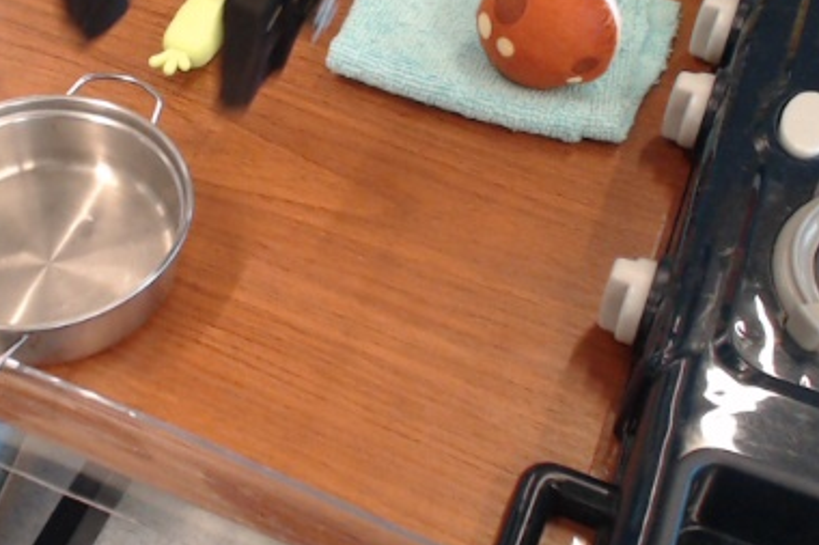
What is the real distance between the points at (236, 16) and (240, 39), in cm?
0.8
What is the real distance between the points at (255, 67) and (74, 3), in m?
0.07
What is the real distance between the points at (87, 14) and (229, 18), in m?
0.06
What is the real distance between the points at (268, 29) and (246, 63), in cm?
1.7
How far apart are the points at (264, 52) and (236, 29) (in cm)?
1.1
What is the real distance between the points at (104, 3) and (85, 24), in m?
0.01
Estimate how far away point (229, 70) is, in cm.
38.7
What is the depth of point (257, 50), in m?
0.37
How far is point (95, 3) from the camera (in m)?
0.41
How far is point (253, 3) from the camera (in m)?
0.36
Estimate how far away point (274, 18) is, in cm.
36.5
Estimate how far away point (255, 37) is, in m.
0.37
